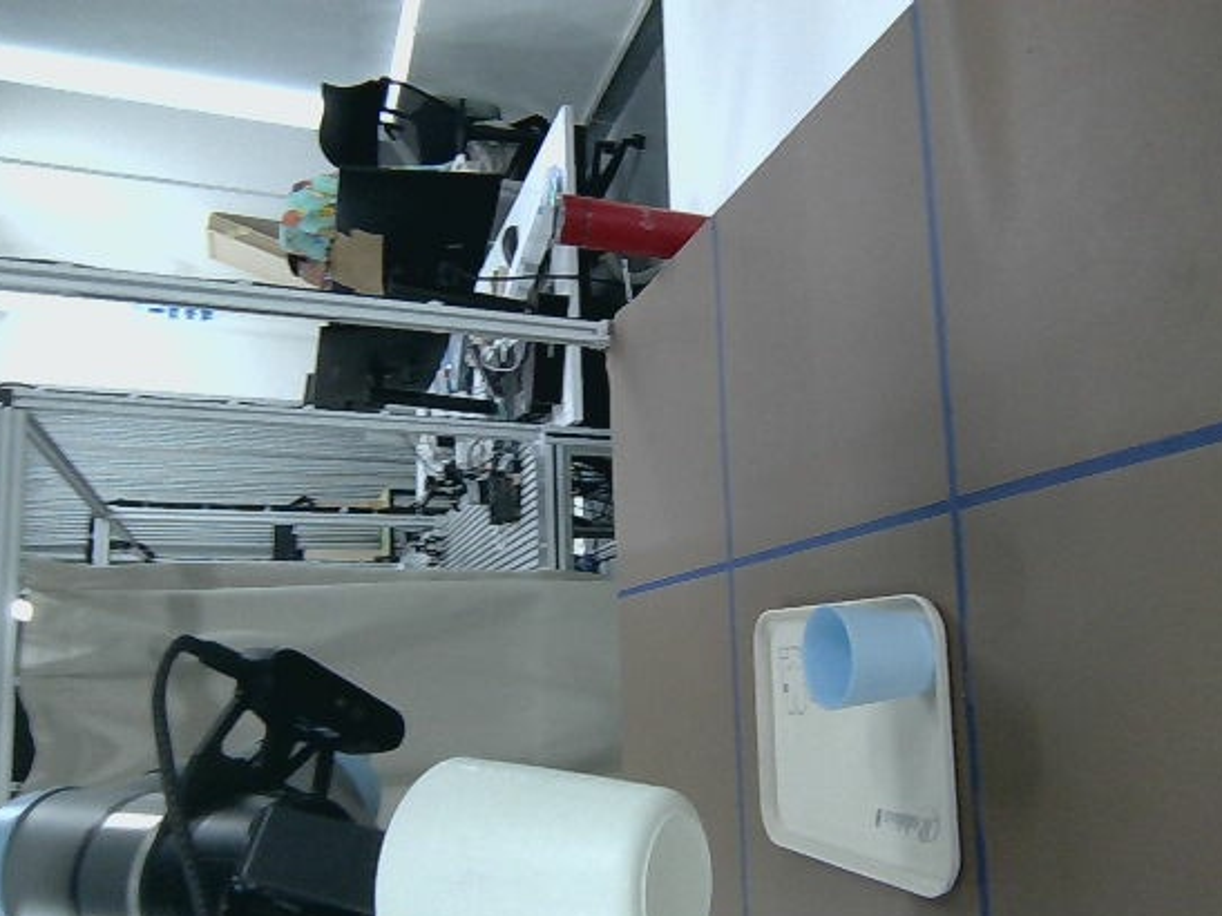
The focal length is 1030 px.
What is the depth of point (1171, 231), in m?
0.569
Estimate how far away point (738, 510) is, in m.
1.099
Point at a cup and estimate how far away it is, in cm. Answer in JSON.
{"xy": [870, 649], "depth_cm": 72.2}
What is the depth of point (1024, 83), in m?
0.686
